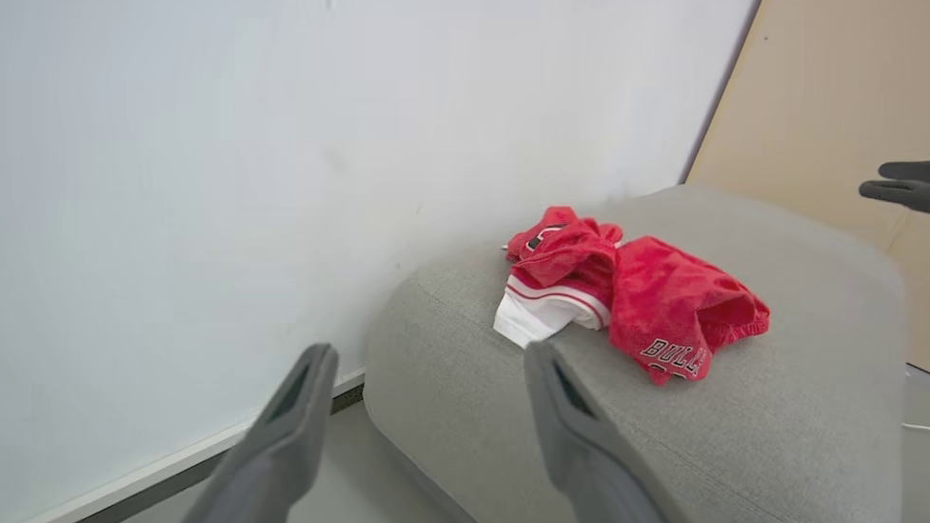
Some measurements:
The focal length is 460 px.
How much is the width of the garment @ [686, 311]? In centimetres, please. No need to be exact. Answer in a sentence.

That'd be about 13 centimetres.

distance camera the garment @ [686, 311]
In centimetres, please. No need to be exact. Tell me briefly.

About 39 centimetres from the camera.

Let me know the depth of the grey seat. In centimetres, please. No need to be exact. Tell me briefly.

Approximately 40 centimetres.

